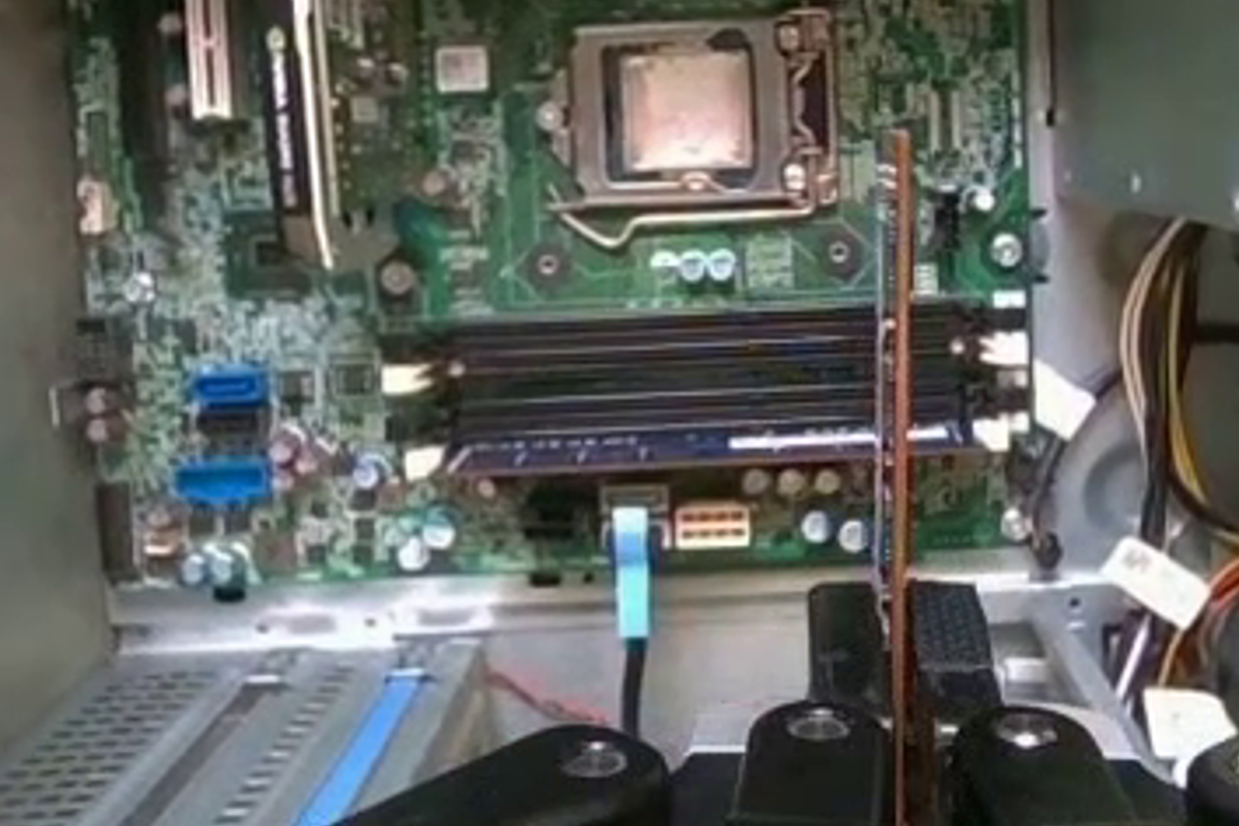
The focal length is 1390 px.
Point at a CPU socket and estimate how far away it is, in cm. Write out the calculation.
Position in the image: (687, 117)
Edge pixels: (544, 120), (831, 112)
Size in the image = sqrt((831 - 544)^2 + (120 - 112)^2) = 287 px
Real size ≈ 7.3 cm
Depth = focal length * real size / size in the image = 1390 * 7.3 / 287 = 35.4 cm
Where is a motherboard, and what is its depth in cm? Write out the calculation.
Position in the image: (509, 19)
Edge pixels: (76, 77), (1020, 50)
Size in the image = sqrt((1020 - 76)^2 + (77 - 50)^2) = 944 px
Real size ≈ 24.3 cm
Depth = focal length * real size / size in the image = 1390 * 24.3 / 944 = 35.8 cm
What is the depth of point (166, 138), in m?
0.352
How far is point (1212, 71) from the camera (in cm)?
24.2
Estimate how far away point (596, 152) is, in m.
0.353
